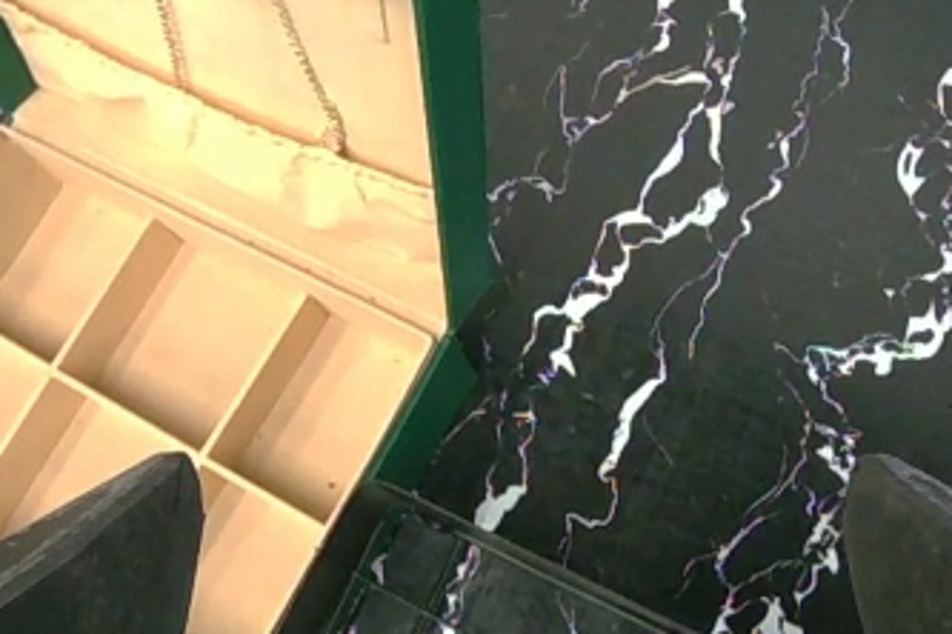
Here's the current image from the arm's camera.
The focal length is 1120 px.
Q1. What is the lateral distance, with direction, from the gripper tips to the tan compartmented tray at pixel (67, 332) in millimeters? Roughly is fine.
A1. 208 left

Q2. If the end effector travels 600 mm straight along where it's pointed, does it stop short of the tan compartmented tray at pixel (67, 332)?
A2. No

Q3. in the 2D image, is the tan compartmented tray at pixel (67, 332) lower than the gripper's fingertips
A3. No

